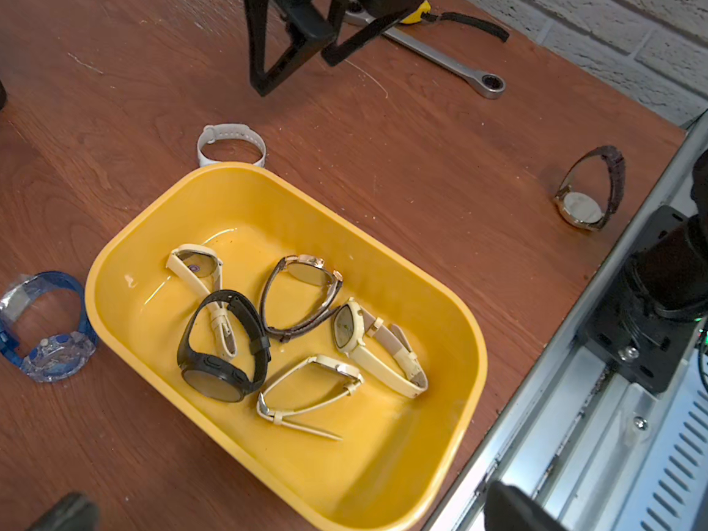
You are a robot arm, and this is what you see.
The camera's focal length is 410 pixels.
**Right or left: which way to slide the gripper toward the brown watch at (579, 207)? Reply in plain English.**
I'd say right.

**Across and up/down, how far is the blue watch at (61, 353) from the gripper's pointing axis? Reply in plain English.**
The in-plane displacement from the gripper axis to the blue watch at (61, 353) amounts to 6.1 inches left and 3.3 inches down.

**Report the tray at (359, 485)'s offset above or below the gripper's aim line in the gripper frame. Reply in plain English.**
The up/down offset of the tray at (359, 485) from the tool axis, in the gripper frame, is 6.1 inches down.

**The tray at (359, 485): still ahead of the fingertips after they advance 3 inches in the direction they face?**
Yes

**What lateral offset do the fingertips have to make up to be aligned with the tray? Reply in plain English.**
My estimate is 1.6 inches right.

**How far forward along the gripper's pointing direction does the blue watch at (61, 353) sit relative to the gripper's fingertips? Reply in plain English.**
Around 6.2 inches forward.

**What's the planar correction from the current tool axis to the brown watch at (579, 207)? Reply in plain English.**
The gripper should go 11.0 inches right and 1.8 inches down.

